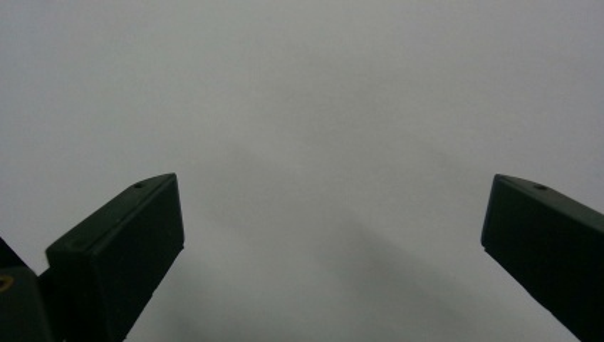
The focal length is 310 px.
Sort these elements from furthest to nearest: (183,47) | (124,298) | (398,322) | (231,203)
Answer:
1. (183,47)
2. (231,203)
3. (398,322)
4. (124,298)

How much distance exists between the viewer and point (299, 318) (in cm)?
13.8

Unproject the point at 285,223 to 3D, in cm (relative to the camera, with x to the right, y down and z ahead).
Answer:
(-0.8, 2.6, 15.3)

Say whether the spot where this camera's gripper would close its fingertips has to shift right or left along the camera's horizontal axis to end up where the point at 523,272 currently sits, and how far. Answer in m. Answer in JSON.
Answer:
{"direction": "right", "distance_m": 0.049}

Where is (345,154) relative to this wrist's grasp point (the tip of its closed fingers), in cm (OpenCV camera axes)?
(1.4, -1.5, 5.0)

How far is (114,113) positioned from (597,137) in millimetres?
264

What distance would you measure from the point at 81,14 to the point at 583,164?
0.32m

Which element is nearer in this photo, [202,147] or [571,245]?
[571,245]

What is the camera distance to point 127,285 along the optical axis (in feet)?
0.21

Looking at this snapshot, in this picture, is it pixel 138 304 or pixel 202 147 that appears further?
pixel 202 147

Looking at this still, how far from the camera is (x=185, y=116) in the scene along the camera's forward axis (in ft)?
0.59

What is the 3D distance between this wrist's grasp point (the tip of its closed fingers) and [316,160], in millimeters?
52

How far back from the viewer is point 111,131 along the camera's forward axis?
0.592 feet

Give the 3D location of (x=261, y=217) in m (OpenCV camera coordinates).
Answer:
(-0.020, 0.023, 0.155)

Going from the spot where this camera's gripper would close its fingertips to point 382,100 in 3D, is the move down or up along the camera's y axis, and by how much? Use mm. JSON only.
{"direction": "up", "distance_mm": 46}

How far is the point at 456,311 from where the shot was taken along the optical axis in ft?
0.44

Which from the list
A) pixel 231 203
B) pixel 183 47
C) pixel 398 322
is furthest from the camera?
pixel 183 47

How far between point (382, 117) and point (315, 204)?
61mm

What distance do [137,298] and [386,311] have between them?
0.11 metres

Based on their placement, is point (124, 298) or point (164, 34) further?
point (164, 34)

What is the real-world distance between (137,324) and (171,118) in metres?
0.11

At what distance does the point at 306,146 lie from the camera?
0.17 metres

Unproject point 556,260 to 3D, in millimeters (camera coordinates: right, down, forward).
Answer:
(59, 21, 71)

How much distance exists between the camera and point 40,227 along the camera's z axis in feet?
0.53

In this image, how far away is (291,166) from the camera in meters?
0.16

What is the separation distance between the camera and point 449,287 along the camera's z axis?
137 mm

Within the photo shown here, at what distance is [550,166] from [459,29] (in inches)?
3.73
